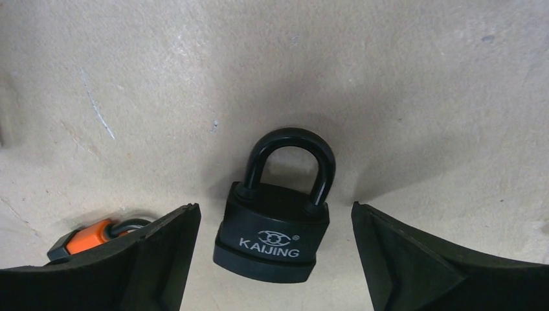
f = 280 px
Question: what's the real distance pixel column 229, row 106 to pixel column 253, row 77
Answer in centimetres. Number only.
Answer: 1.8

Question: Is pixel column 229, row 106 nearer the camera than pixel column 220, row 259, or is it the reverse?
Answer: pixel column 229, row 106

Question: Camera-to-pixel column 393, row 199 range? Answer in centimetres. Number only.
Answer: 15.3

